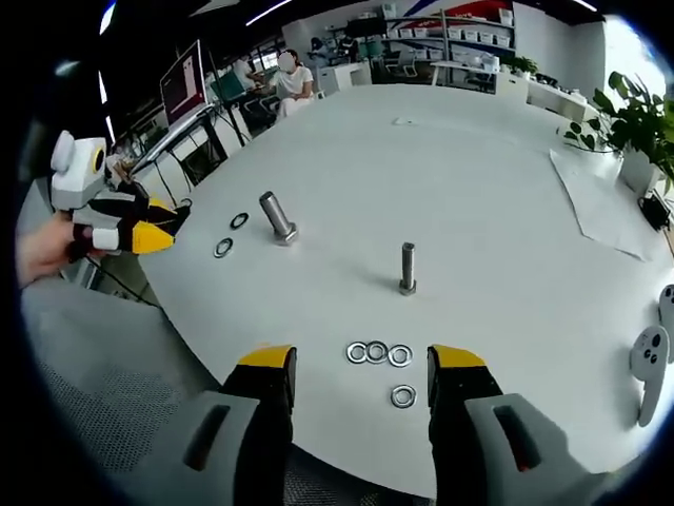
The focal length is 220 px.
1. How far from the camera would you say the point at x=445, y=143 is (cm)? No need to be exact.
approx. 37 cm
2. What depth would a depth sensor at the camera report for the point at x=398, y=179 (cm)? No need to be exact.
approx. 31 cm
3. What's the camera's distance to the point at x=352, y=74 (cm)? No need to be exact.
approx. 298 cm
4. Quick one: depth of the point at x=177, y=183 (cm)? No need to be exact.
approx. 156 cm
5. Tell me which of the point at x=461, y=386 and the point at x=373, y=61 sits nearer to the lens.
the point at x=461, y=386
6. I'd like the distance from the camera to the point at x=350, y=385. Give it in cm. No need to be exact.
approx. 16 cm
